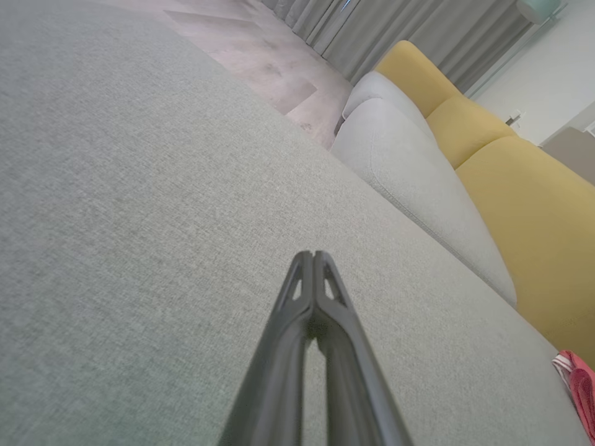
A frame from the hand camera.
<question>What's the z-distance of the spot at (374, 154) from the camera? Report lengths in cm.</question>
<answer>73.8cm</answer>
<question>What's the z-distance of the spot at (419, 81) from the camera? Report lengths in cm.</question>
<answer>250.8cm</answer>
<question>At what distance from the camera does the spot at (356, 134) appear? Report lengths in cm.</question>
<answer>97.8cm</answer>
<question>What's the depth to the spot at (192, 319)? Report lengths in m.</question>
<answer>0.154m</answer>
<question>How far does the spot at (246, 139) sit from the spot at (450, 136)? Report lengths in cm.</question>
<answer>196.7cm</answer>
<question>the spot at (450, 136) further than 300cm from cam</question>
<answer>no</answer>
